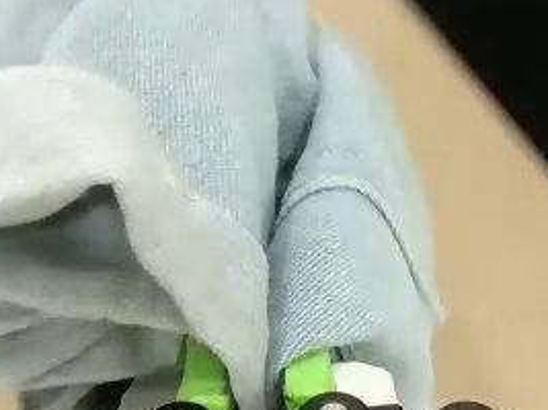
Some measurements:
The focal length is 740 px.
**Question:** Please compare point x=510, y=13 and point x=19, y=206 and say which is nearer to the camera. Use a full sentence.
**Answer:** When point x=510, y=13 and point x=19, y=206 are compared by distance to the camera, the closer is point x=19, y=206.

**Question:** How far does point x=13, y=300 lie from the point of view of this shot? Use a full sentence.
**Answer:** From the viewpoint of this photo, point x=13, y=300 is 11.6cm away.

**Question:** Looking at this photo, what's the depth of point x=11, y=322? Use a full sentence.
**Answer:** The camera sees point x=11, y=322 at a depth of 12.6cm.

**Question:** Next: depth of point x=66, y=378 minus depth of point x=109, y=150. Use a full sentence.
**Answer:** Compared with point x=109, y=150, point x=66, y=378 is farther from the lens by 3.6cm.

